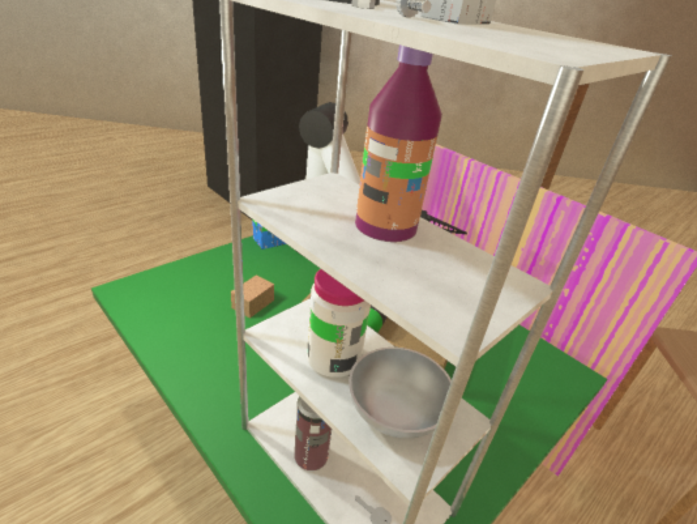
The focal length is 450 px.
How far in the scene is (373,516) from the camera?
626mm

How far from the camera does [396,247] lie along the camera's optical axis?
45.4 cm

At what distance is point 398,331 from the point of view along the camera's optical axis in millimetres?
965

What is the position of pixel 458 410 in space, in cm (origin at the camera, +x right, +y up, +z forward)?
(13.5, -18.2, 54.5)

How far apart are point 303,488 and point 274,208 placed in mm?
420

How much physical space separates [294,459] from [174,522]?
2.449ft

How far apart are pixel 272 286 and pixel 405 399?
0.51 m

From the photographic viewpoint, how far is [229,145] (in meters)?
0.47

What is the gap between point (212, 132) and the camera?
8.440ft

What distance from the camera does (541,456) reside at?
2.453ft

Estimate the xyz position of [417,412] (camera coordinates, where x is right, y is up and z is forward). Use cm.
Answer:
(8.2, -17.9, 53.2)

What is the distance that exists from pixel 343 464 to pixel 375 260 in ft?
1.34

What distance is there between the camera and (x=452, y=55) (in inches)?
10.22

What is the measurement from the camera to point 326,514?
0.63 metres

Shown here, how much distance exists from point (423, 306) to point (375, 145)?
0.15m

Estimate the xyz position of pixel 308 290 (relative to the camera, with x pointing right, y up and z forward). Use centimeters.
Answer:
(-9.3, -6.8, 105.4)

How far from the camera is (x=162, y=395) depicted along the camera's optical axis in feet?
2.58
